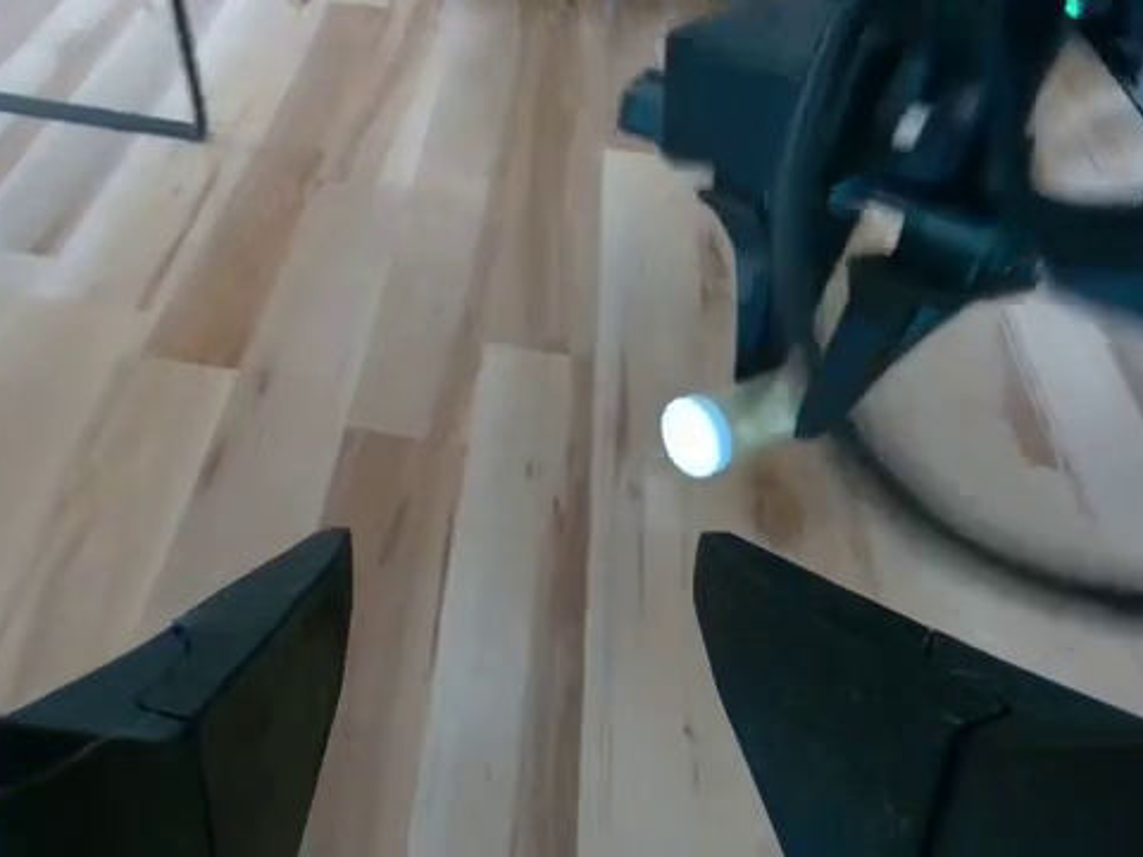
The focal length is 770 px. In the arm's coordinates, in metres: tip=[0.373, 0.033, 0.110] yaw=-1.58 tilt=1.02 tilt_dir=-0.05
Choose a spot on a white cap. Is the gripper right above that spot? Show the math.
White cap: at (694, 424)
Going straight down, the gripper lands at: (480, 787)
Gap right in the picture ≈ 0.071 m
Gap up in the picture ≈ 0.111 m
Picture right, in the arm's axes = (cos(yaw), sin(yaw)) = (cos(-1.58), sin(-1.58)) = (-0.009, -1.000)
Picture up, in the arm's axes = (-sin(yaw), cos(yaw)) = (1.000, -0.009)
Move = gap right × picture right + gap up × picture up = 0.071 × (-0.009, -1.000) + 0.111 × (1.000, -0.009) = (0.110, -0.072) m
Goal = tip + move = (0.373, 0.033) + (0.110, -0.072) = (0.483, -0.039) m
Distance to move = √(0.110² + (-0.072)²) = 0.131 m
Lined up (within 0.02 m)? 0.131 ≥ 0.02, so no
